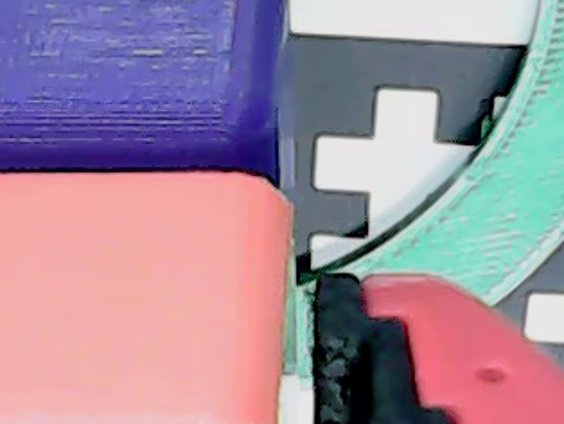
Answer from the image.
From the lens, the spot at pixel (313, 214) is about 9 cm away.
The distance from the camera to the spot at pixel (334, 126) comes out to 9 cm.
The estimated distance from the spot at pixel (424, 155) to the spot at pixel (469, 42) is 1 cm.
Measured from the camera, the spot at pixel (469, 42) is 9 cm away.
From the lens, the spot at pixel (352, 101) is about 9 cm away.
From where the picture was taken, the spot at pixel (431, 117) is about 9 cm away.
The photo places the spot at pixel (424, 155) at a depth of 9 cm.
